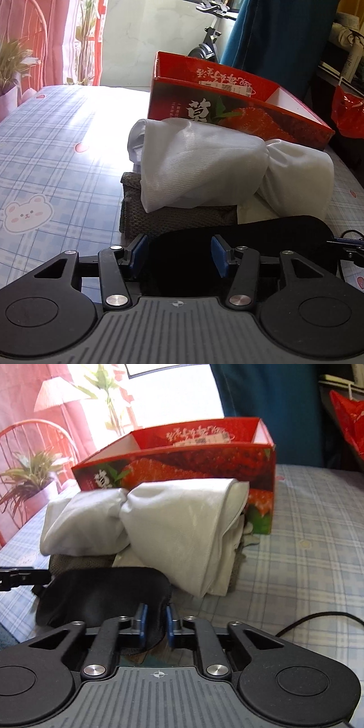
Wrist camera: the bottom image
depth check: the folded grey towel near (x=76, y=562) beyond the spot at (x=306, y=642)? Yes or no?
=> Yes
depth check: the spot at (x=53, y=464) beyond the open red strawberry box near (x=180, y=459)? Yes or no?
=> Yes
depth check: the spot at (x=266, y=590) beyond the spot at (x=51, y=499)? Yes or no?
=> No
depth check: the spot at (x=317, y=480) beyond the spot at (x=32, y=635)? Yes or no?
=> Yes
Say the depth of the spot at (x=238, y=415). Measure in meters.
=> Around 0.466 m
